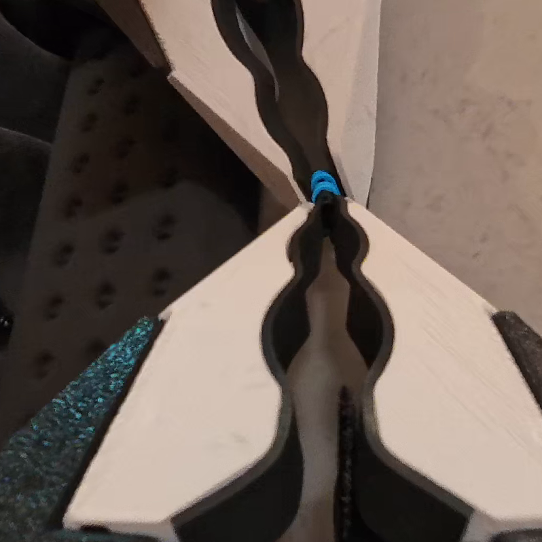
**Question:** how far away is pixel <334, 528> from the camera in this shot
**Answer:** 144 millimeters

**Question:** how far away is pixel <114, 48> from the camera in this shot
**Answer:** 262 millimeters

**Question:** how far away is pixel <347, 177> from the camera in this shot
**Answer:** 154 millimeters

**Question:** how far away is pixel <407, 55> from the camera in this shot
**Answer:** 196 millimeters

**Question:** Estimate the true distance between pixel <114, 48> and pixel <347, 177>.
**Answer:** 161 millimeters

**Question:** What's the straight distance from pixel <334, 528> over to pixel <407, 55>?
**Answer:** 160 millimeters

